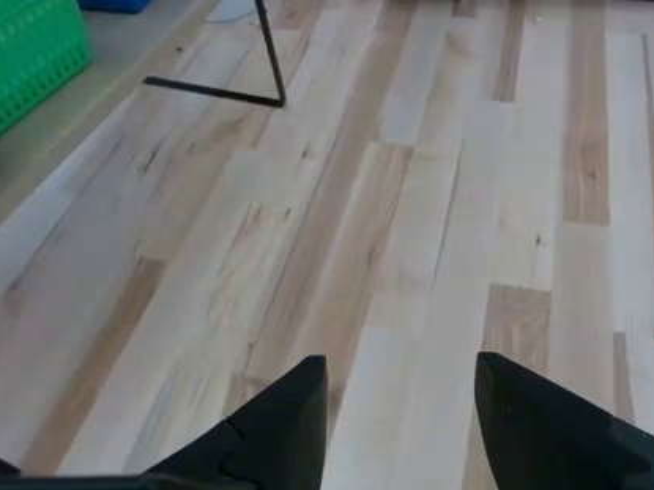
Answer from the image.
> Tell me the gap between the fingertips and the green basket @ (10, 49). Answer in cm.
Around 31.4cm, I'd say.
